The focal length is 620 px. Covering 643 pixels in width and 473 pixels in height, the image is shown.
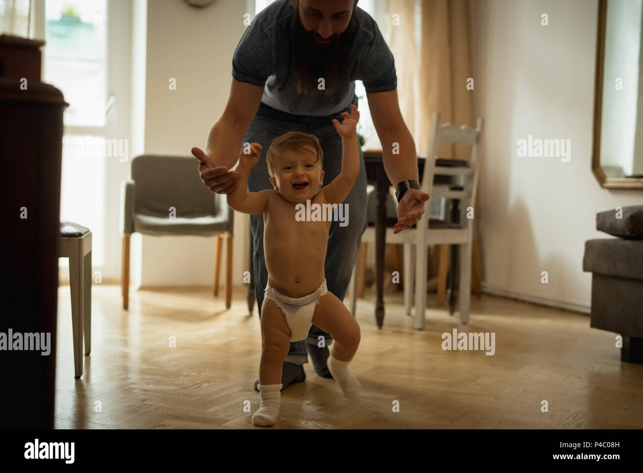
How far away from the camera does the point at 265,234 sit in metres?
1.51

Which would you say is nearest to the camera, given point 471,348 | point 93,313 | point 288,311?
point 288,311

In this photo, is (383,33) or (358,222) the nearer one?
(358,222)

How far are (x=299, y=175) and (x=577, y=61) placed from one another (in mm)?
2626

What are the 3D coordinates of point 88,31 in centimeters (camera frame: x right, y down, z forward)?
(-154, -136, 410)

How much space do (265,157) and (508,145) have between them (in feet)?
8.62

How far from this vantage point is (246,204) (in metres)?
1.45

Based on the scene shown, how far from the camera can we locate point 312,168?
1472 mm

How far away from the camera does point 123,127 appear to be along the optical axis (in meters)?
4.23

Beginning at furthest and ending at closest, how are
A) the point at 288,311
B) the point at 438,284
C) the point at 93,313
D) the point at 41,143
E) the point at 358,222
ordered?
the point at 438,284, the point at 93,313, the point at 358,222, the point at 288,311, the point at 41,143

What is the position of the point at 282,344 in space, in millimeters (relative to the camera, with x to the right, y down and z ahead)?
(-94, 260, 1491)

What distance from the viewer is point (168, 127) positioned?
4.03 meters

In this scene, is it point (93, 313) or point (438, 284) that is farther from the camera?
point (438, 284)

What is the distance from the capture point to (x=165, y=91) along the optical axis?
13.1 feet

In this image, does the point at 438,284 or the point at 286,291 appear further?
the point at 438,284

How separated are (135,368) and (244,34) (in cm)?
111

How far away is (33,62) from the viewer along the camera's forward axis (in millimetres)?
1276

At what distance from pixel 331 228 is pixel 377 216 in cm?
104

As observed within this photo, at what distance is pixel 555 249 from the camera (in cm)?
360

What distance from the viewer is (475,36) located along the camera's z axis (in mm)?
4288

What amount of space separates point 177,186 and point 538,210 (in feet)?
7.10

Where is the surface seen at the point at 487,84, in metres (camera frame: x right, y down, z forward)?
(1.13, -1.03, 4.18)

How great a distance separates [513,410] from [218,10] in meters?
3.32
